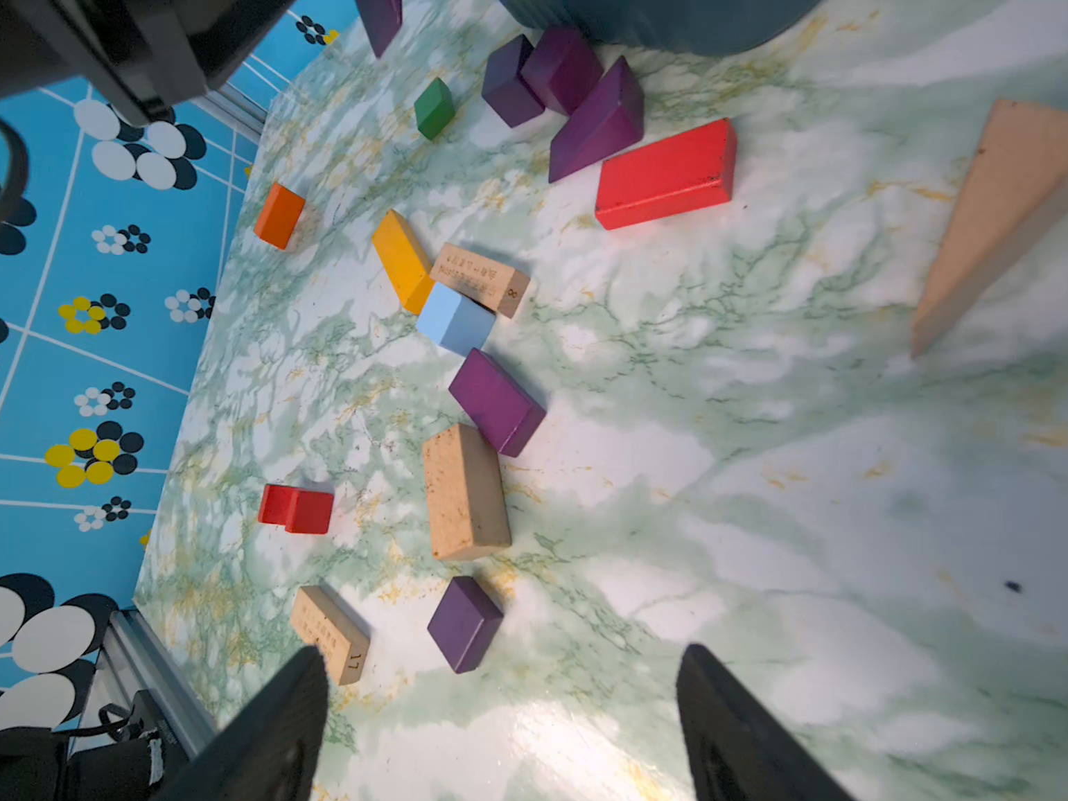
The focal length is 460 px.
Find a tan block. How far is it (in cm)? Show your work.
Position in the image: (465, 495)
Edges: (427, 496), (501, 488)
Size in pixels = sqrt((501 - 427)^2 + (496 - 488)^2) = 74 px
Real size: about 3.8 cm
Distance = focal length * real size / size in pixels = 460 * 3.8 / 74 = 23.6 cm
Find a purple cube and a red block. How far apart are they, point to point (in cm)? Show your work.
Purple cube: at (465, 621), depth: about 22.1 cm
Red block: at (673, 177), depth: about 20.6 cm
Offset across the image: about 21.1 cm
Depth offset = 22.1 - 20.6 = 1.5 cm
Total distance = sqrt(offset across the image^2 + depth offset^2) = sqrt(21.1^2 + 1.5^2) = 21.2 cm
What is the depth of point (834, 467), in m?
0.157
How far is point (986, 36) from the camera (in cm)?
15.8
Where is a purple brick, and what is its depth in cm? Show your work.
Position in the image: (493, 400)
Edges: (475, 422), (515, 381)
Size in pixels = sqrt((515 - 475)^2 + (422 - 381)^2) = 57 px
Real size: about 3.0 cm
Distance = focal length * real size / size in pixels = 460 * 3.0 / 57 = 24.2 cm
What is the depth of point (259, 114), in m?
0.722
